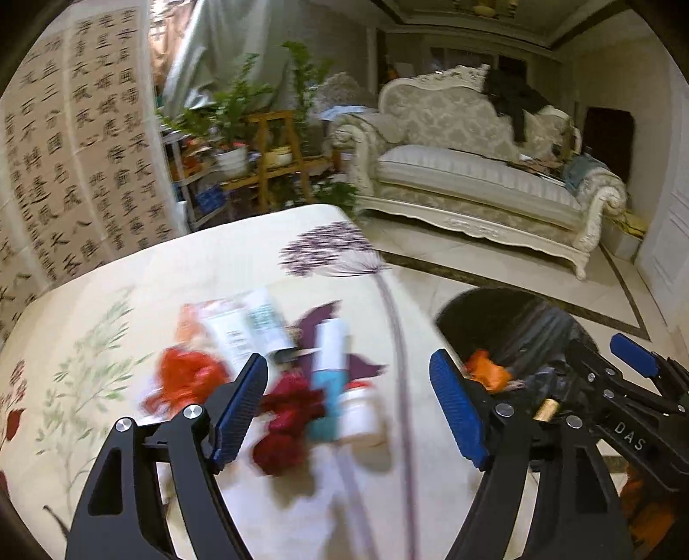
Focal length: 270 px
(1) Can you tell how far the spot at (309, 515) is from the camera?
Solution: 0.106 metres.
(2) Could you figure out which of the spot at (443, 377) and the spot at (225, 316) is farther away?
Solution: The spot at (225, 316).
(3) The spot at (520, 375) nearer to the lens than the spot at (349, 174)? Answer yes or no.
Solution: Yes.
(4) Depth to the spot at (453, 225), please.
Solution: 1.466 metres.
